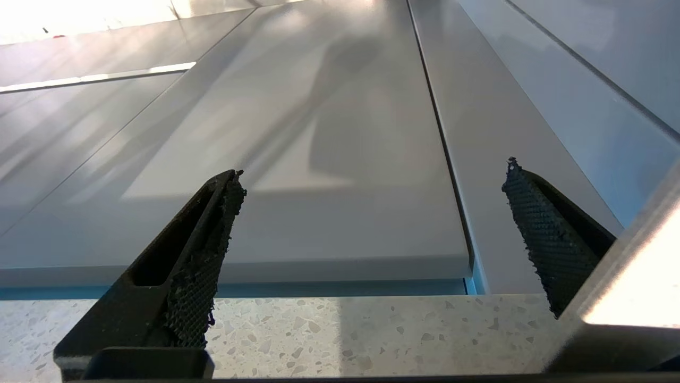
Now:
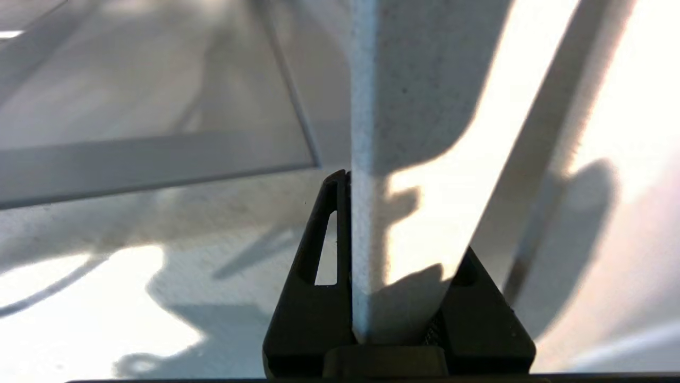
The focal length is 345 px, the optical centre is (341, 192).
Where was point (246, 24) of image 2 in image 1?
[392, 40]
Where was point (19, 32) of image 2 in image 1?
[194, 63]
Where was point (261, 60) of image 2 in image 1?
[406, 87]
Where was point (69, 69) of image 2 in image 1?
[221, 101]
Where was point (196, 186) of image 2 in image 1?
[307, 302]
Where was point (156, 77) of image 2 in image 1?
[293, 111]
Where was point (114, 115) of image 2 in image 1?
[247, 159]
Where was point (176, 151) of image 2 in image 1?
[299, 214]
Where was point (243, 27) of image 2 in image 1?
[389, 44]
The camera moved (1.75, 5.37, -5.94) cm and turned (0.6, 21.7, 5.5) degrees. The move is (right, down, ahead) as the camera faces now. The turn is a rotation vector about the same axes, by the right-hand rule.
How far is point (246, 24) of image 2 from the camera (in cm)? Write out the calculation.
Same point in image 1: (392, 40)
Lens distortion: small
With the camera's turn undone = (392, 40) rotated by (-0.6, -21.7, -5.5) degrees = (245, 43)
Disparity in y = 43 - 24 = 19 px
Pixels from centre = 43 - 192 = -149 px
Depth = (focal length * move down - pixels from centre * move ahead) / disparity = (345 * 5.37 - (-149) * (-5.94)) / 19 = (1852.65 - 885.06) / 19 = 967.59 / 19 = 50.9 cm
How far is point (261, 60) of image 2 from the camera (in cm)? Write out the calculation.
Same point in image 1: (406, 87)
Lens distortion: small
With the camera's turn undone = (406, 87) rotated by (-0.6, -21.7, -5.5) degrees = (264, 91)
Disparity in y = 91 - 60 = 31 px
Pixels from centre = 91 - 192 = -101 px
Depth = (focal length * move down - pixels from centre * move ahead) / disparity = (345 * 5.37 - (-101) * (-5.94)) / 31 = (1852.65 - 599.94) / 31 = 1252.71 / 31 = 40.4 cm
